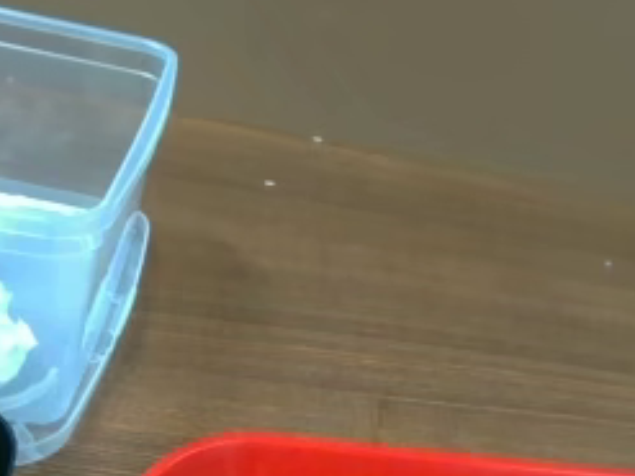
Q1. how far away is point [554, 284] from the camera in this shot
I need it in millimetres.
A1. Close to 512 millimetres.

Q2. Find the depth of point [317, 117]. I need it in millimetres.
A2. Maybe 623 millimetres.

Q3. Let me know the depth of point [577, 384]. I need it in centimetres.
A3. I'd say 42.7 centimetres.

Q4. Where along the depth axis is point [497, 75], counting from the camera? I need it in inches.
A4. Roughly 23.8 inches from the viewpoint.

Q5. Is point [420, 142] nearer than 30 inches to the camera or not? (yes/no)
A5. yes

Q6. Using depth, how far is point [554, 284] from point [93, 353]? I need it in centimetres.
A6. Straight line: 28.6 centimetres.

